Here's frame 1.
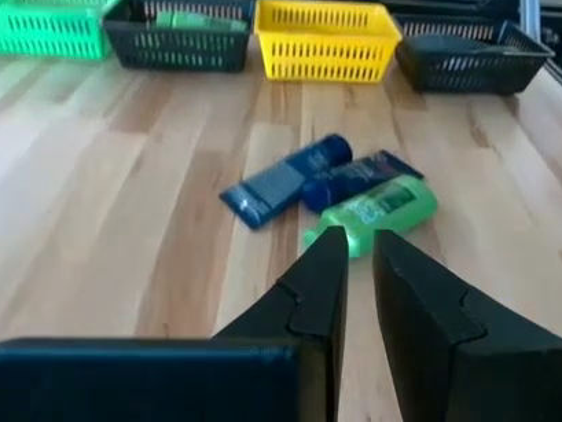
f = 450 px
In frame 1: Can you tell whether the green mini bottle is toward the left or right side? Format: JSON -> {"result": "right"}
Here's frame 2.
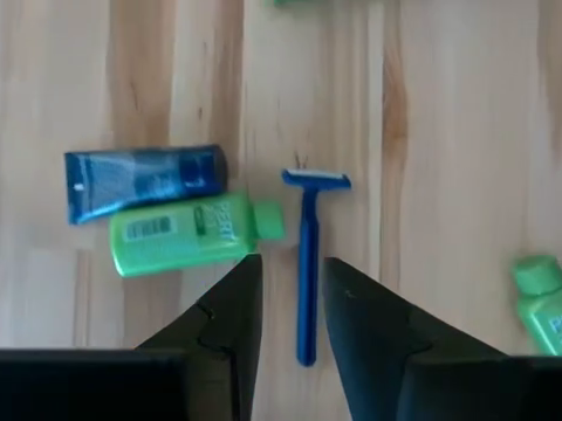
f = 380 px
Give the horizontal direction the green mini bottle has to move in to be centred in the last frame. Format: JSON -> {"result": "right"}
